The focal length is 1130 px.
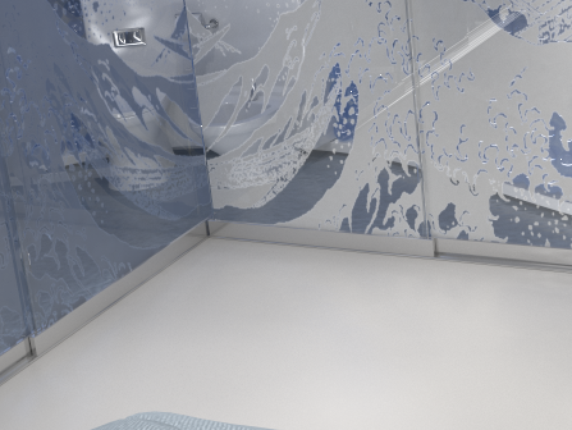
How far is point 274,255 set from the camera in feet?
13.8

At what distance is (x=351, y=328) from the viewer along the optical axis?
3583mm

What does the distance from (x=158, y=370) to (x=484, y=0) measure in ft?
5.08

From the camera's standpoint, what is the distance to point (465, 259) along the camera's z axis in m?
3.99

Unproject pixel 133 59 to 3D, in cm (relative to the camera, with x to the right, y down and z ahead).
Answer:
(-54, -55, 394)

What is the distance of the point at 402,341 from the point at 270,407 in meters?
0.51

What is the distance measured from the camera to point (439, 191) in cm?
395

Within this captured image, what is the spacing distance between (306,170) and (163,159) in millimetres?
527

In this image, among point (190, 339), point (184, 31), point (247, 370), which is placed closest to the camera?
point (247, 370)

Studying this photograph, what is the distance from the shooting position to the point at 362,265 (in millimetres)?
4038

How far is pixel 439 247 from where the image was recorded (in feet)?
13.2

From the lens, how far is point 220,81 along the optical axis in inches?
165

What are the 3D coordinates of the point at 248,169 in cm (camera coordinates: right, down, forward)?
(-14, -17, 426)

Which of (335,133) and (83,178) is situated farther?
(335,133)

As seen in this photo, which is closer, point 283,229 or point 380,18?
point 380,18

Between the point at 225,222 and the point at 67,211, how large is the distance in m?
0.86

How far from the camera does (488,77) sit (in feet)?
12.2

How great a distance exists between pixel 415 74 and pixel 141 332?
125cm

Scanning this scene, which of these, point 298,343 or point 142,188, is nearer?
point 298,343

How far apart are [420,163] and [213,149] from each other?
0.83m

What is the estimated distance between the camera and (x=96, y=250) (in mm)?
3840

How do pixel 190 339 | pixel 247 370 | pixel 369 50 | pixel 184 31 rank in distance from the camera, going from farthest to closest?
1. pixel 184 31
2. pixel 369 50
3. pixel 190 339
4. pixel 247 370

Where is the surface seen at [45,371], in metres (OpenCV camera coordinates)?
(-0.74, 0.48, 3.51)
